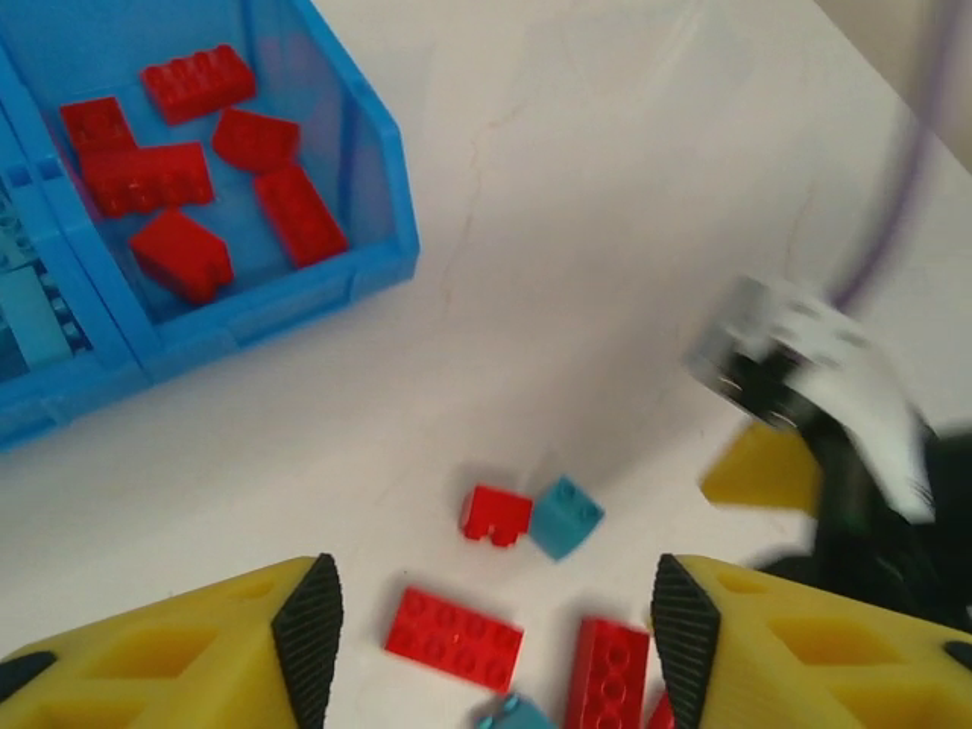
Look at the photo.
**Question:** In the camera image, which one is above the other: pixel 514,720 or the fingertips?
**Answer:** The fingertips.

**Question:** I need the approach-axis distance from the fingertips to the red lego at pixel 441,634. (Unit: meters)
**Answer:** 0.134 m.

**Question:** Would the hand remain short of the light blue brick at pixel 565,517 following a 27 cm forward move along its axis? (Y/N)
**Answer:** N.

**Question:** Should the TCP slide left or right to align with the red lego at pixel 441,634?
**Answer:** Left.

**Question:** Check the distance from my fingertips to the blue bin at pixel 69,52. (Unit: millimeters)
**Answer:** 426 mm.

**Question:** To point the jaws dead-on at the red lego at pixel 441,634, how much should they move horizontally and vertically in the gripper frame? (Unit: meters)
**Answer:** Left: 0.025 m; down: 0.172 m.

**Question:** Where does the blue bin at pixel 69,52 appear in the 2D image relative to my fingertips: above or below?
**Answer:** Above.

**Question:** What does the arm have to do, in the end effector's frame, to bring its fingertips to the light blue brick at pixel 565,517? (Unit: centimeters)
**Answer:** Right: 3.9 cm; down: 14.0 cm; forward: 18.3 cm.

